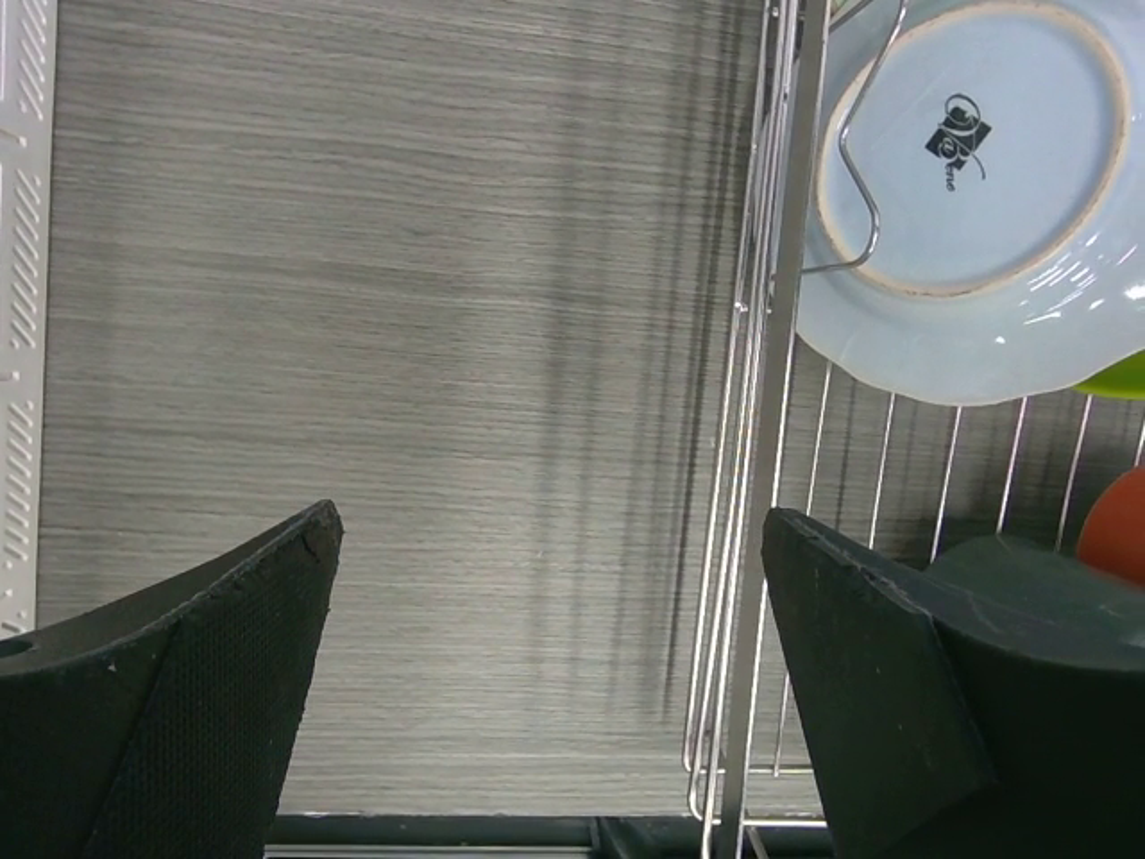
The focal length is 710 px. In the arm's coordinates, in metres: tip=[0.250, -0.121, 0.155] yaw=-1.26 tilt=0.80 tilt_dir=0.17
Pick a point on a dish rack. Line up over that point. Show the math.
Dish rack: at (907, 475)
Spot straight below the gripper: (513, 447)
Offset right in the image ≈ 0.176 m
Offset up in the image ≈ -0.015 m
Image right, in the arm's axes = (cos(yaw), sin(yaw)) = (cos(-1.26), sin(-1.26)) = (0.306, -0.952)
Image up, in the arm's axes = (-sin(yaw), cos(yaw)) = (0.952, 0.306)
Move = offset right × image right + offset up × image up = 0.176 × (0.306, -0.952) + (-0.015) × (0.952, 0.306) = (0.040, -0.172) m
New position = tip + move = (0.250, -0.121) + (0.040, -0.172) = (0.290, -0.293) m
Distance to move = √(0.040² + (-0.172)²) = 0.177 m
Lined up to begin with (within 0.02 m)? 0.177 ≥ 0.02, so no
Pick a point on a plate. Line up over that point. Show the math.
Plate: at (995, 144)
Spot straight below the gripper: (513, 447)
Offset right in the image ≈ 0.131 m
Offset up in the image ≈ 0.096 m
Image right, in the arm's axes = (cos(yaw), sin(yaw)) = (cos(-1.26), sin(-1.26)) = (0.306, -0.952)
Image up, in the arm's axes = (-sin(yaw), cos(yaw)) = (0.952, 0.306)
Move = offset right × image right + offset up × image up = 0.131 × (0.306, -0.952) + 0.096 × (0.952, 0.306) = (0.131, -0.095) m
New position = tip + move = (0.250, -0.121) + (0.131, -0.095) = (0.381, -0.216) m
Distance to move = √(0.131² + (-0.095)²) = 0.162 m
Lined up to begin with (within 0.02 m)? 0.162 ≥ 0.02, so no
